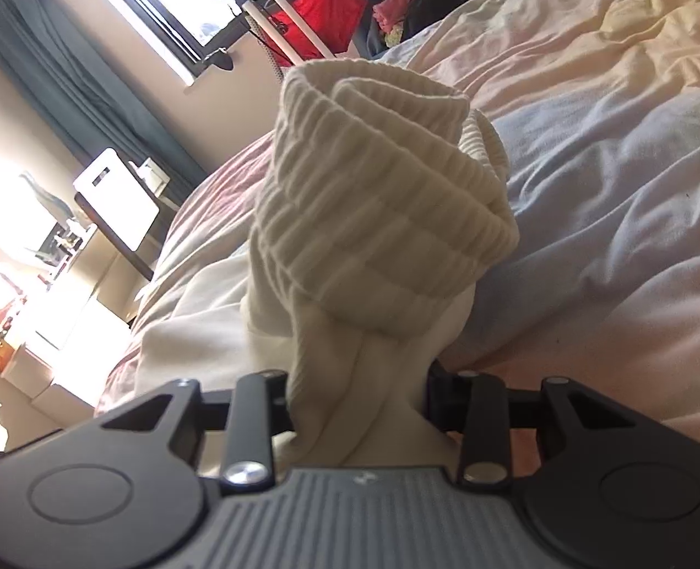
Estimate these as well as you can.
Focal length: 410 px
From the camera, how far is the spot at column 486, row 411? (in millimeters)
81 millimeters

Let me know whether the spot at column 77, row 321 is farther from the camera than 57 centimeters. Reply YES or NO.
YES

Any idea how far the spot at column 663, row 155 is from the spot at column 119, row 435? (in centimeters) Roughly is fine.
31 centimeters

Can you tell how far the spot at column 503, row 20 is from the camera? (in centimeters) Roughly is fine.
47 centimeters

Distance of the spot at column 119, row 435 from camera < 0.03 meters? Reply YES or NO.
NO

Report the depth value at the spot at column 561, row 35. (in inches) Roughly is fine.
15 inches

